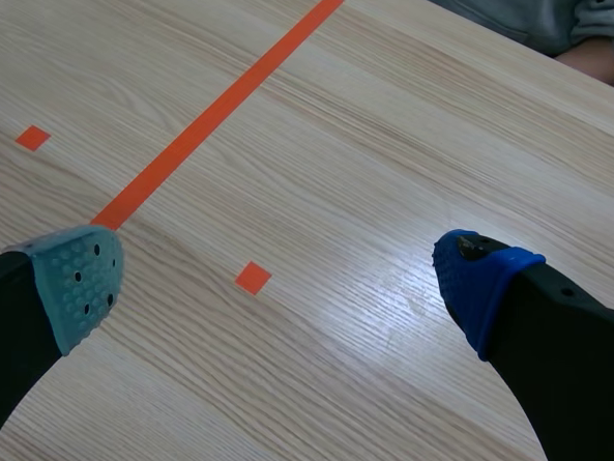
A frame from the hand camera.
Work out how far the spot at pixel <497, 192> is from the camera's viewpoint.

365 millimetres, roughly.

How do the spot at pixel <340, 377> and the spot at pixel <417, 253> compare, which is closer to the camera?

That would be the spot at pixel <340, 377>.

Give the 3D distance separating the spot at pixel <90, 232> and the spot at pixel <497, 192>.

My estimate is 352 millimetres.

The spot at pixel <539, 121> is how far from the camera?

Around 413 millimetres.

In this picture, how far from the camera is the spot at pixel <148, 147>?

Approximately 344 millimetres.

